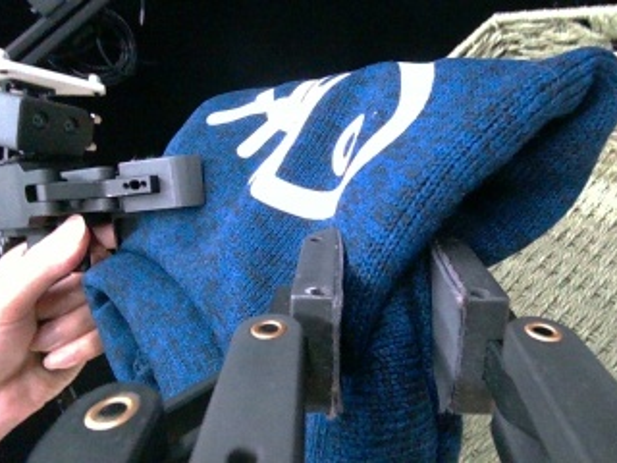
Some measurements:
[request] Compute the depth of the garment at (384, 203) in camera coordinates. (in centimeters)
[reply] Its depth is about 8.5 centimeters.
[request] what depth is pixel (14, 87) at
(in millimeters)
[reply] Estimated at 240 millimeters.
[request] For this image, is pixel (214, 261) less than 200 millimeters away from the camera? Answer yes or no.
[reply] Yes
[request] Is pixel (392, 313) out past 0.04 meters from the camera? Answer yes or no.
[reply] Yes
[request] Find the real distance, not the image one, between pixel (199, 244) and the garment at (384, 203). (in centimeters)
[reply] I get 11.1 centimeters.
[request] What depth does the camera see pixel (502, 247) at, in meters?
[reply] I'd say 0.102 meters.
